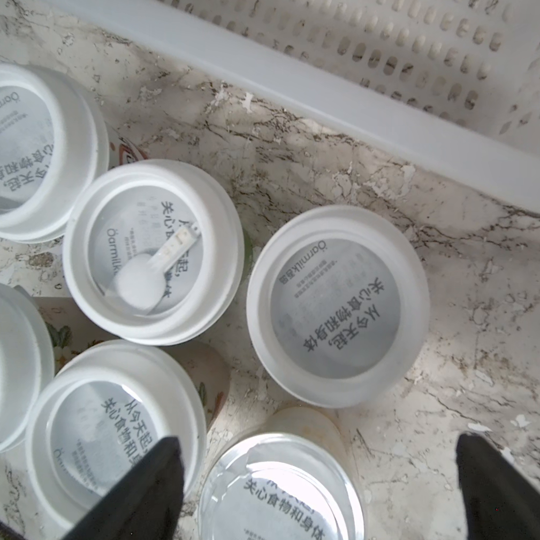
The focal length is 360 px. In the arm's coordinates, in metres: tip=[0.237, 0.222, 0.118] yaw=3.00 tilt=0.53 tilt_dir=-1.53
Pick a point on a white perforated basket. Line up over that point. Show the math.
White perforated basket: at (467, 28)
Where the gripper would land: (323, 413)
Offset right in the picture ~ 0.073 m
Offset up in the picture ~ 0.174 m
Picture right, in the arm's axes = (cos(yaw), sin(yaw)) = (cos(3.00), sin(3.00)) = (-0.990, 0.141)
Picture up, in the arm's axes = (-sin(yaw), cos(yaw)) = (-0.141, -0.990)
Move = offset right * picture right + offset up * picture up = 0.073 * (-0.990, 0.141) + 0.174 * (-0.141, -0.990) = (-0.097, -0.162) m
New position = tip + move = (0.237, 0.222) + (-0.097, -0.162) = (0.140, 0.060) m
Length of the move = sqrt((-0.097)**2 + (-0.162)**2) = 0.189 m
Already lined up (within 0.02 m)? 0.189 >= 0.02, so no
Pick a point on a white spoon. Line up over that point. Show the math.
White spoon: at (139, 282)
Where the gripper would land: (323, 413)
Offset right in the picture ~ -0.074 m
Offset up in the picture ~ 0.043 m
Picture right, in the arm's axes = (cos(yaw), sin(yaw)) = (cos(3.00), sin(3.00)) = (-0.990, 0.141)
Picture up, in the arm's axes = (-sin(yaw), cos(yaw)) = (-0.141, -0.990)
Move = offset right * picture right + offset up * picture up = -0.074 * (-0.990, 0.141) + 0.043 * (-0.141, -0.990) = (0.067, -0.053) m
New position = tip + move = (0.237, 0.222) + (0.067, -0.053) = (0.304, 0.169) m
Length of the move = sqrt(0.067**2 + (-0.053)**2) = 0.085 m
Already lined up (within 0.02 m)? 0.085 >= 0.02, so no
